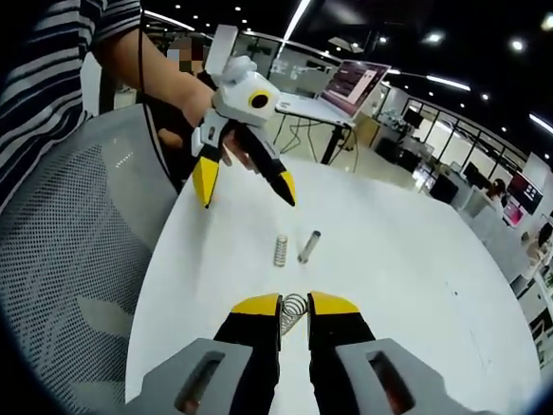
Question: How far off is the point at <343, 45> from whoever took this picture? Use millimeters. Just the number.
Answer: 3871

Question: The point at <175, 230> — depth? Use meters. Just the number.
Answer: 0.270

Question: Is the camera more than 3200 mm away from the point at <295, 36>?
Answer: Yes.

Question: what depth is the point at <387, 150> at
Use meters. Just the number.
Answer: 4.362

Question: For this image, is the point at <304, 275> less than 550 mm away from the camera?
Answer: Yes.

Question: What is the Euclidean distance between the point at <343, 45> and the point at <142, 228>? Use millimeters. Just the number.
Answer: 6024

